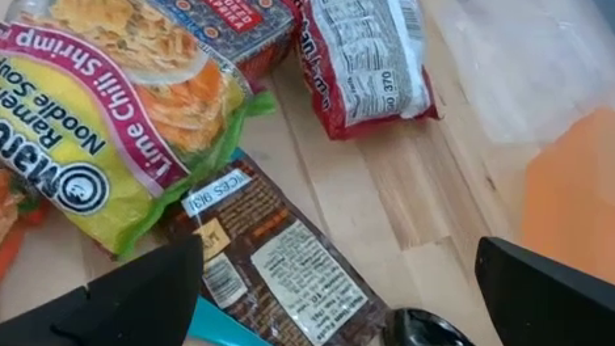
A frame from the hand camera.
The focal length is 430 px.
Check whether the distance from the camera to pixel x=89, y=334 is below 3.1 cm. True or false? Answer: False.
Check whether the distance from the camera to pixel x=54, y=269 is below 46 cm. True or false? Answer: True.
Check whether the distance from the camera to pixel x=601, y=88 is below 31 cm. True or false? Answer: False.
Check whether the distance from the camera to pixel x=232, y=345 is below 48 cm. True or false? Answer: True.
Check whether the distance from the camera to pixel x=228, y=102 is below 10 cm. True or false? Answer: False.
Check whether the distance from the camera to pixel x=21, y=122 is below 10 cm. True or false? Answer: False.
